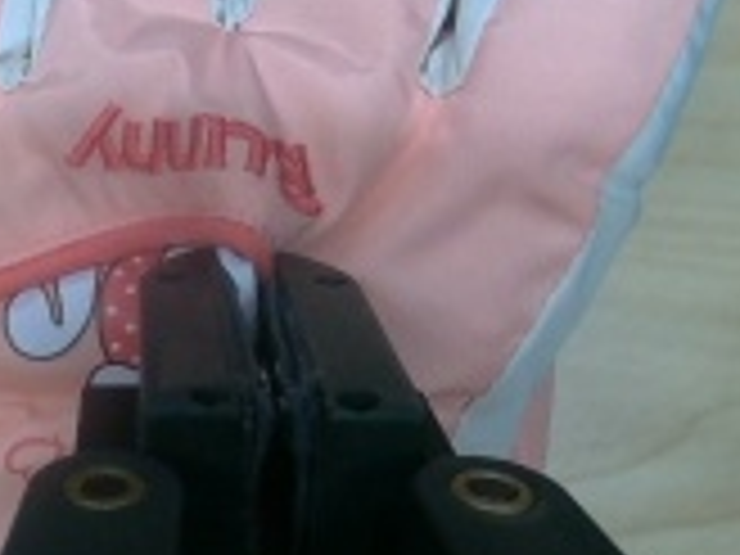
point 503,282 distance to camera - 0.14 m
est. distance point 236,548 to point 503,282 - 0.07 m
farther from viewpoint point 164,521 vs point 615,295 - Point 615,295
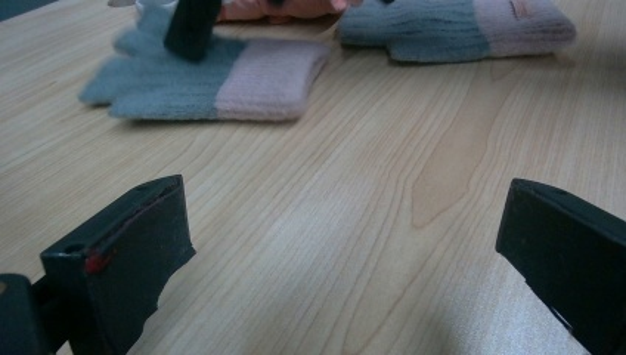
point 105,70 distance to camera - 0.23 m
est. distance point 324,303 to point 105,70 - 0.22 m
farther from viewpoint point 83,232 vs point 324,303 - Point 324,303
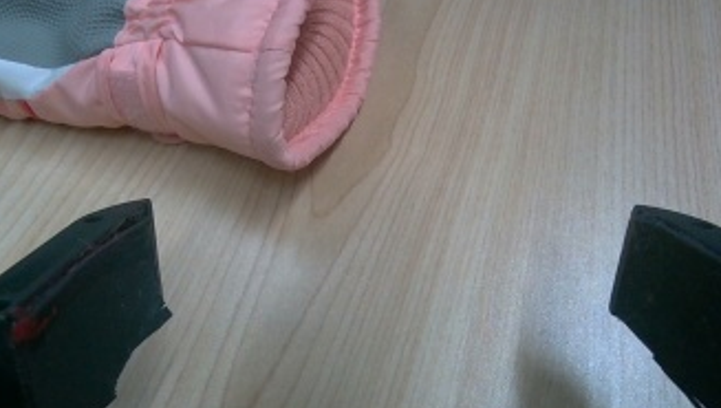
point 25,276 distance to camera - 0.06 m
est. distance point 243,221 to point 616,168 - 0.11 m
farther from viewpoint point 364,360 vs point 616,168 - Point 616,168
